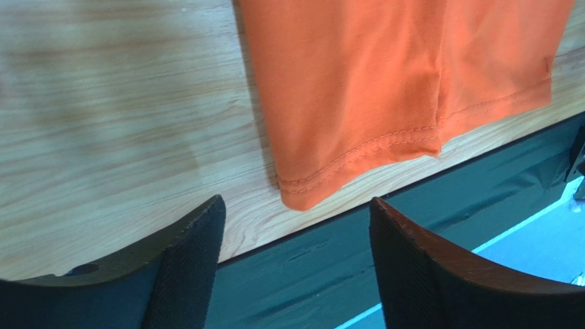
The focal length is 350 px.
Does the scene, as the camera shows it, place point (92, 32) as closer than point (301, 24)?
Yes

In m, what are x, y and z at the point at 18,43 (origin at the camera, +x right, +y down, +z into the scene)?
(-0.081, -0.036, 0.103)

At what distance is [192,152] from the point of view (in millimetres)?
149

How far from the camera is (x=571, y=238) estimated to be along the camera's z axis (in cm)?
50.4

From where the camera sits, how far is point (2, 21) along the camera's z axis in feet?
0.325

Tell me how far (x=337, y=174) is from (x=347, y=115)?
0.101 feet

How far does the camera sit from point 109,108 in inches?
4.90

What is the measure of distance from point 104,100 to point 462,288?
122 millimetres

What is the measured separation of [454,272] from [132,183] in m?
0.123

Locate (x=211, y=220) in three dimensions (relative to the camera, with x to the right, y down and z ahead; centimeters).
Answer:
(-2.9, 2.0, 12.6)

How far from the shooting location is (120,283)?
6.3 cm

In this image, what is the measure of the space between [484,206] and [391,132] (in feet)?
0.583

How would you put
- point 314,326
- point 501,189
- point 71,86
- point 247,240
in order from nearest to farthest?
point 71,86
point 247,240
point 314,326
point 501,189

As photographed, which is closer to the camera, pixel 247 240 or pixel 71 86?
pixel 71 86

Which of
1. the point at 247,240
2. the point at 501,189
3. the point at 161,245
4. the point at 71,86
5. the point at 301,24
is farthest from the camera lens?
the point at 501,189

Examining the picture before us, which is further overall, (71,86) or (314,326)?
(314,326)

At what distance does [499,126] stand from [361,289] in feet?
0.534

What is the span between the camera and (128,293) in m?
0.066

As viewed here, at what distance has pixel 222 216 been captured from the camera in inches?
5.69

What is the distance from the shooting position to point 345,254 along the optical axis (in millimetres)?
241

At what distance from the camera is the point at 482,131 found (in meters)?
0.251

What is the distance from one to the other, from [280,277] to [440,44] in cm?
16.1

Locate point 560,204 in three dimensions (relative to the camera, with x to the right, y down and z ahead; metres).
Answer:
(0.314, 0.047, 0.402)
